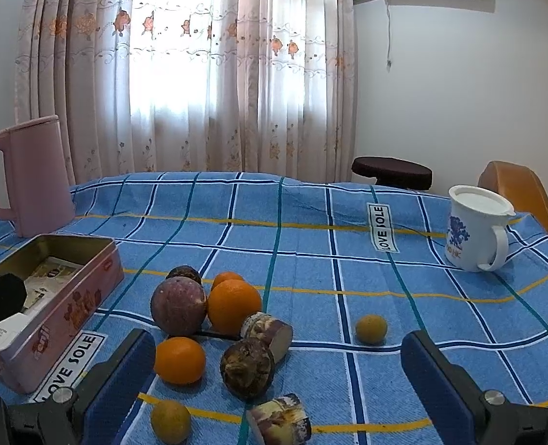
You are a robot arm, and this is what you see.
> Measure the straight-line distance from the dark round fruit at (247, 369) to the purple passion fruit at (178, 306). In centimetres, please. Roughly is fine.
8 cm
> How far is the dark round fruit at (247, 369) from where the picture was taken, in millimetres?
174 mm
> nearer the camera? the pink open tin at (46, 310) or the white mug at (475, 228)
the pink open tin
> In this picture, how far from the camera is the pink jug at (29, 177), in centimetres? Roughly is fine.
40 cm
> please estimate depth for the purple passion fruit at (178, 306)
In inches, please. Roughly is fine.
9 in
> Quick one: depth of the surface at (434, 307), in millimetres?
268 mm
